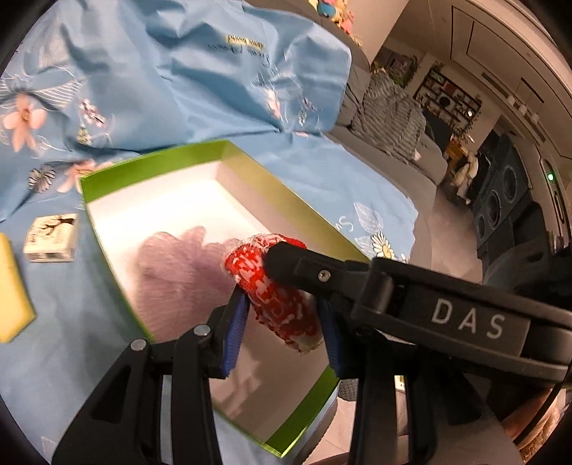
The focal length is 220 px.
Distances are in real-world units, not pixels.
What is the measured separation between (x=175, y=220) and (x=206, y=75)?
29.9cm

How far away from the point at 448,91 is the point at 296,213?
469.9 centimetres

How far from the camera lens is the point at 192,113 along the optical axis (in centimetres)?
35.2

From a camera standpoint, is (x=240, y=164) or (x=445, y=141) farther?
(x=445, y=141)

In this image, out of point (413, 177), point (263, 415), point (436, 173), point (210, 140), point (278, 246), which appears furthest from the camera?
point (436, 173)

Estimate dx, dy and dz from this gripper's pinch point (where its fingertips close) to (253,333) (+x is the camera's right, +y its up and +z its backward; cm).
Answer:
(-3.1, -5.9, -6.0)

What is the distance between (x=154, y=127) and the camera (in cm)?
28.5

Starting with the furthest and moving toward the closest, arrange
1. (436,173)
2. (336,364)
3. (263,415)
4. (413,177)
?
(436,173)
(413,177)
(263,415)
(336,364)

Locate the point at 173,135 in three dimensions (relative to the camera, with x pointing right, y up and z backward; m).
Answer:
(-0.203, 0.179, -0.329)

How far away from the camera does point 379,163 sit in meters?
0.810

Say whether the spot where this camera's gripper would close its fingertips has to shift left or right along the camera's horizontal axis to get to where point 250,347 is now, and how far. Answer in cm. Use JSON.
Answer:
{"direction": "left", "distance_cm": 3.2}

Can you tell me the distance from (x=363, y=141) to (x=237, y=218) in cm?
90.0

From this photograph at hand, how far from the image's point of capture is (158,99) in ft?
0.852

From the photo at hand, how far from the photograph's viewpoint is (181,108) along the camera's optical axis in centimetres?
32.7

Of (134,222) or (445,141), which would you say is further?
(445,141)

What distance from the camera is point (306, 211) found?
0.809 ft

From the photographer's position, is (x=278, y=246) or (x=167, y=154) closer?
(x=278, y=246)

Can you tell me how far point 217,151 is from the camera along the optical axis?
0.275 metres

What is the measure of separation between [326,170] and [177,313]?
1.390 feet

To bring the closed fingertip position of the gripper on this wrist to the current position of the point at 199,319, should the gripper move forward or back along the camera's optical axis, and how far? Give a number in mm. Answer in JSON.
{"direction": "forward", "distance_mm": 33}

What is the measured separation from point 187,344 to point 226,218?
0.223 metres

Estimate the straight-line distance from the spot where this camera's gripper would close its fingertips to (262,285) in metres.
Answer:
0.033

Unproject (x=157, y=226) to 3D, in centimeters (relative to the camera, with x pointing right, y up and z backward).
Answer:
(-15.0, 1.0, -22.3)

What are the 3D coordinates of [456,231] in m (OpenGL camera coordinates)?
(2.192, 0.033, -2.207)

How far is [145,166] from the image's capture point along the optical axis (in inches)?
7.76

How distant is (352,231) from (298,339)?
11.06 inches

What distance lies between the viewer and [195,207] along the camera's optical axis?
26.5cm
